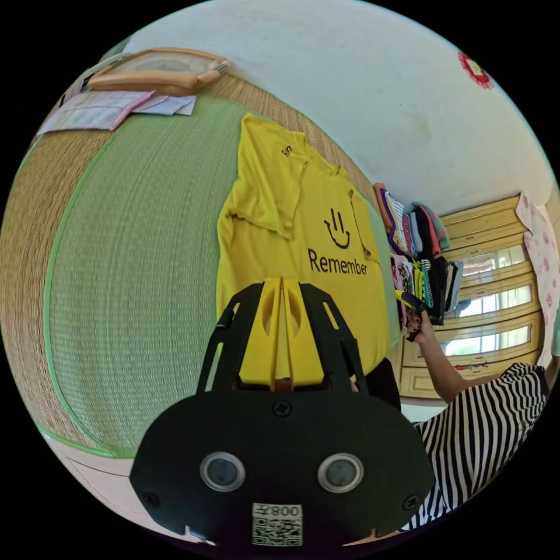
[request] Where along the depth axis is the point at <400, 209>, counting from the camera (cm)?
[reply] Maybe 136.9 cm.
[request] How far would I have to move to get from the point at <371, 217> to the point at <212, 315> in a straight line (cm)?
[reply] Just about 118.1 cm.
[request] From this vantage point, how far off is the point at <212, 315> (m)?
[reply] Roughly 0.283 m.
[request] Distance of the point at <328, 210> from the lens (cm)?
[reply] About 58.5 cm from the camera.
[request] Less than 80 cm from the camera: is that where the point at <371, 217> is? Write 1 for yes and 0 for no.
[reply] 0
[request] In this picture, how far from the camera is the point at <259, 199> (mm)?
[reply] It's about 370 mm away.
